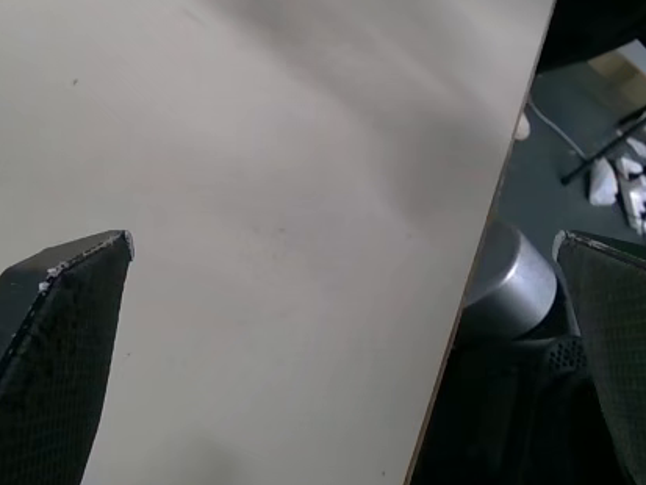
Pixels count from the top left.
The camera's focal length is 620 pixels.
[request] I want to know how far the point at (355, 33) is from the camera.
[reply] Around 22.9 cm
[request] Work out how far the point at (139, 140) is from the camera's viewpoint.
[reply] Around 15.7 cm
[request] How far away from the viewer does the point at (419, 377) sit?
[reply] Around 17.2 cm
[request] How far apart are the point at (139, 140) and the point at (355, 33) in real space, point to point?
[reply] Around 10.7 cm
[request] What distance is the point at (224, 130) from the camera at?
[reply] Around 17.4 cm
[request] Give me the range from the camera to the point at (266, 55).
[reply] Around 19.8 cm
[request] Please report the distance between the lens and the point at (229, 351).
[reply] Around 14.3 cm
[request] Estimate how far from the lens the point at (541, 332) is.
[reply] Around 36.4 cm
